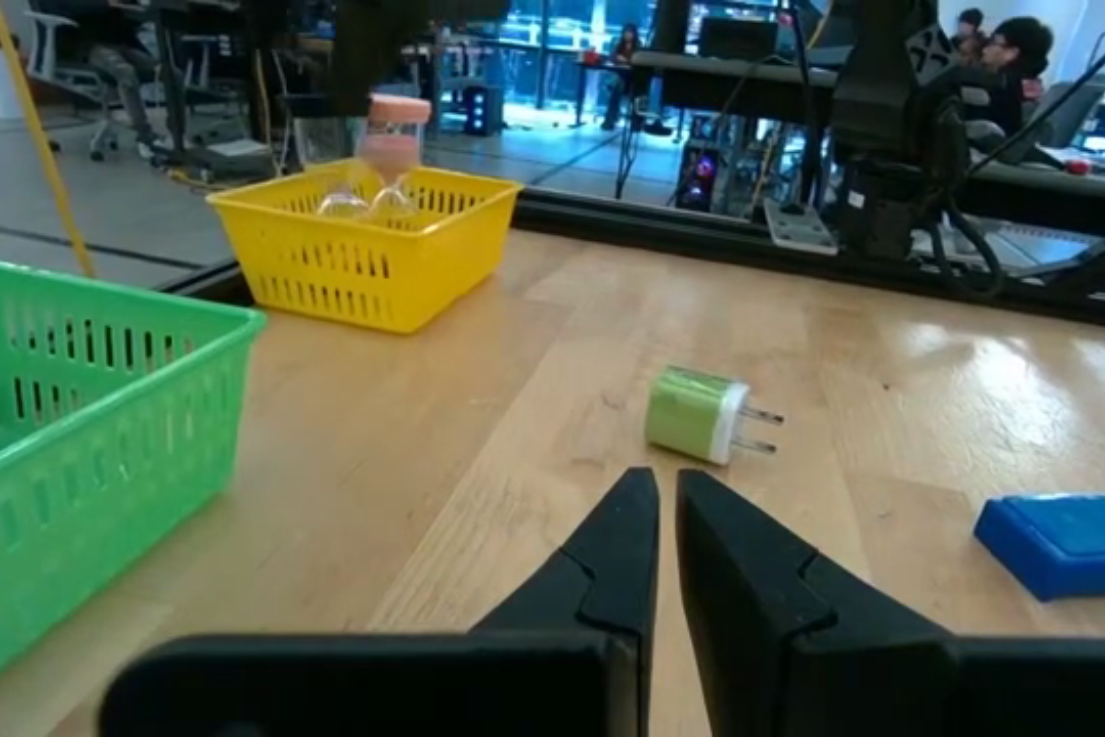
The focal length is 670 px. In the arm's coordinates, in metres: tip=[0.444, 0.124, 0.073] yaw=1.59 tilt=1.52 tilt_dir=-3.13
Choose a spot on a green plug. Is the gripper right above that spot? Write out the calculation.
Green plug: at (694, 412)
Spot straight below the gripper: below the picture
Offset right in the picture: about 0.029 m
Offset up in the picture: about 0.133 m
Picture right, in the arm's axes = (cos(yaw), sin(yaw)) = (cos(1.59), sin(1.59)) = (-0.019, 1.000)
Picture up, in the arm's axes = (-sin(yaw), cos(yaw)) = (-1.000, -0.019)
Move = offset right * picture right + offset up * picture up = 0.029 * (-0.019, 1.000) + 0.133 * (-1.000, -0.019) = (-0.134, 0.026) m
New position = tip + move = (0.444, 0.124) + (-0.134, 0.026) = (0.310, 0.150) m
Length of the move = sqrt((-0.134)^2 + 0.026^2) = 0.136 m
Lined up (within 0.02 m)? 0.136 >= 0.02, so no
